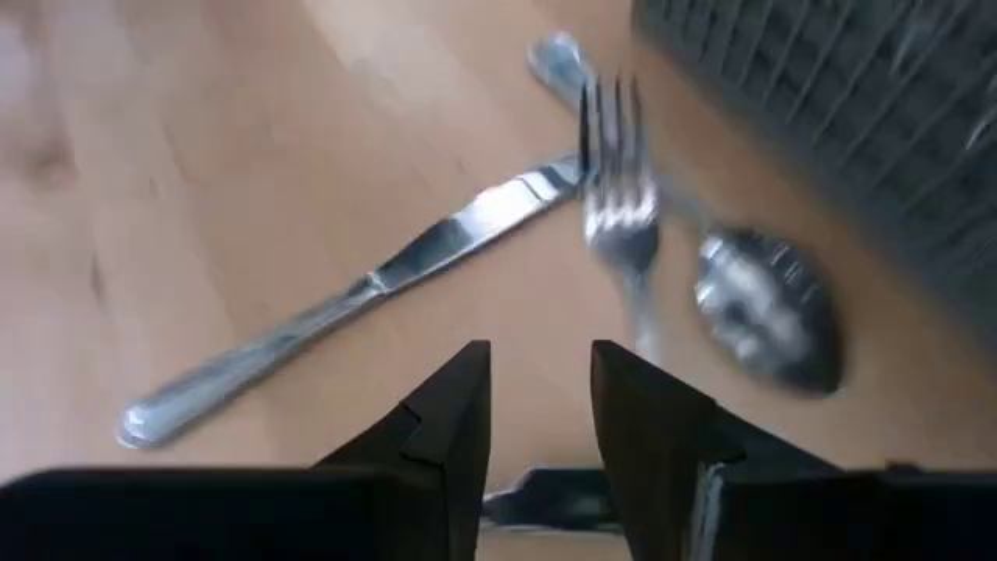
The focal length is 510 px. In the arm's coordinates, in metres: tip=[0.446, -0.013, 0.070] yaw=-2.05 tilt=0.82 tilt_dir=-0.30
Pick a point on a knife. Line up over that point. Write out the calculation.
Knife: pixel (359, 296)
Spot straight below the gripper: (569, 419)
Error right in the image: about -0.079 m
Error up in the image: about 0.049 m
Image right, in the arm's axes = (cos(yaw), sin(yaw)) = (cos(-2.05), sin(-2.05)) = (-0.461, -0.887)
Image up, in the arm's axes = (-sin(yaw), cos(yaw)) = (0.887, -0.461)
Move = error right * image right + error up * image up = -0.079 * (-0.461, -0.887) + 0.049 * (0.887, -0.461) = (0.080, 0.047) m
Target = tip + move = (0.446, -0.013) + (0.080, 0.047) = (0.526, 0.034) m
Length of the move = sqrt(0.080^2 + 0.047^2) = 0.093 m
Lined up before moving (within 0.02 m)? 0.093 >= 0.02, so no
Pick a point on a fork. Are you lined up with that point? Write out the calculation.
Fork: pixel (623, 203)
Spot straight below the gripper: (569, 419)
Error right in the image: about 0.026 m
Error up in the image: about 0.081 m
Image right, in the arm's axes = (cos(yaw), sin(yaw)) = (cos(-2.05), sin(-2.05)) = (-0.461, -0.887)
Image up, in the arm's axes = (-sin(yaw), cos(yaw)) = (0.887, -0.461)
Move = error right * image right + error up * image up = 0.026 * (-0.461, -0.887) + 0.081 * (0.887, -0.461) = (0.060, -0.060) m
Target = tip + move = (0.446, -0.013) + (0.060, -0.060) = (0.506, -0.073) m
Length of the move = sqrt(0.060^2 + (-0.060)^2) = 0.085 m
Lined up (within 0.02 m)? 0.085 >= 0.02, so no
